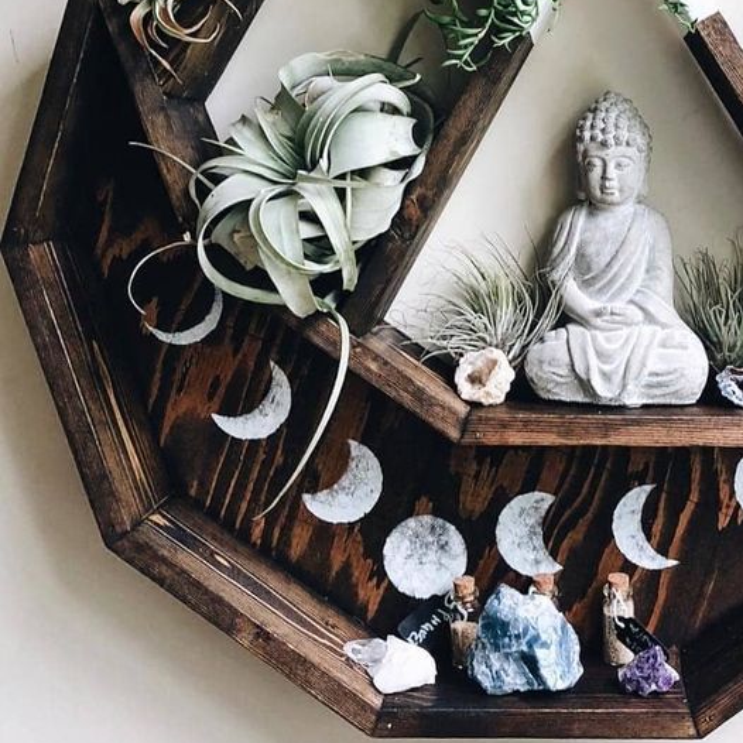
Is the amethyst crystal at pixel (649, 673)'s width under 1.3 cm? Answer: No.
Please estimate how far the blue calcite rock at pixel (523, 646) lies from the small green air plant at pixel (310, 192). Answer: 27.5 cm.
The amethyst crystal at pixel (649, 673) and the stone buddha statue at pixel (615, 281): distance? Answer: 21.7 cm.
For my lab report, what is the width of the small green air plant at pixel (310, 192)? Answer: 13.3 cm.
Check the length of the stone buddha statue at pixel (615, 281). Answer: 16.8 cm.
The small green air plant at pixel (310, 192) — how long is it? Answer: 24.4 cm.
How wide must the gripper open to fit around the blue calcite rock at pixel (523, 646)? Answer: 6.4 cm.
